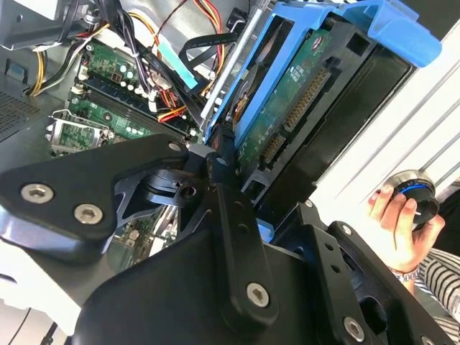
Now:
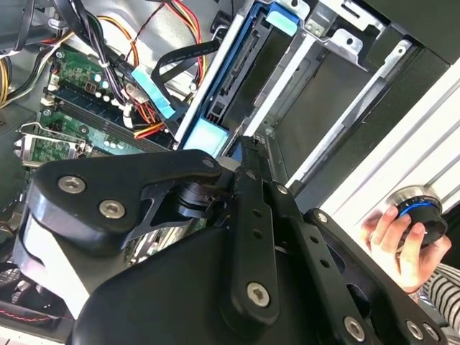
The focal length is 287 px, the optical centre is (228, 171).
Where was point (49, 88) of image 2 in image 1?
[80, 78]
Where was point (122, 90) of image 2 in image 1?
[148, 78]
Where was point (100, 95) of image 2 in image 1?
[125, 84]
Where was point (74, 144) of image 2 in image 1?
[98, 130]
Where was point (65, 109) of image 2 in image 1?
[91, 98]
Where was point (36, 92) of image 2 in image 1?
[65, 82]
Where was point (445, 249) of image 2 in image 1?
[439, 228]
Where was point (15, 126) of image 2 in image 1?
[47, 112]
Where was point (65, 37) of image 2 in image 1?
[96, 31]
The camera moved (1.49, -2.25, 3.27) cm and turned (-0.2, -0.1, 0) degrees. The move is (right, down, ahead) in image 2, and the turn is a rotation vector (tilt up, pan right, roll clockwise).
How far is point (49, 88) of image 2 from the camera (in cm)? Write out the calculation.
In image 1: (80, 78)
Lens distortion: small
With the camera's turn undone = (80, 78) rotated by (0.2, 0.1, 0) degrees = (80, 77)
Disparity in x = 80 - 49 = 31 px
Pixels from centre = 80 - 228 = -148 px
Depth = (focal length * move right - pixels from centre * move ahead) / disparity = (287 * 1.49 - (-148) * 3.27) / 31 = (427.63 - (-483.96)) / 31 = 911.59 / 31 = 29.4 cm
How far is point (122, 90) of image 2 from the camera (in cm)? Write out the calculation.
In image 1: (148, 78)
Lens distortion: small
With the camera's turn undone = (148, 78) rotated by (0.2, 0.1, 0) degrees = (148, 77)
Disparity in x = 148 - 122 = 26 px
Pixels from centre = 148 - 228 = -80 px
Depth = (focal length * move right - pixels from centre * move ahead) / disparity = (287 * 1.49 - (-80) * 3.27) / 26 = (427.63 - (-261.6)) / 26 = 689.23 / 26 = 26.5 cm
